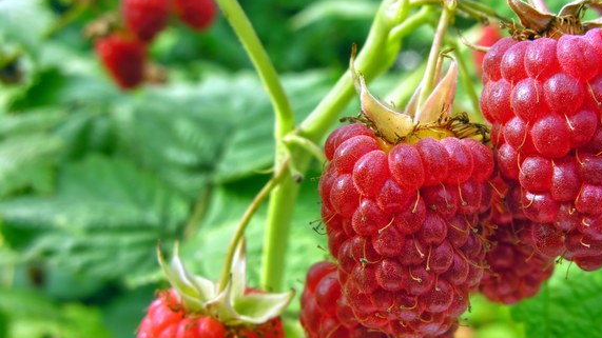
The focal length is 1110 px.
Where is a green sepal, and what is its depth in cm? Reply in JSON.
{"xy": [226, 295], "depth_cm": 13.3}
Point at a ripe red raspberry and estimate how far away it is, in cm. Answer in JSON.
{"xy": [571, 138], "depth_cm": 11.5}
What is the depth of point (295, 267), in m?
0.163
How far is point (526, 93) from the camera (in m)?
0.116
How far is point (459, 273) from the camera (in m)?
0.117
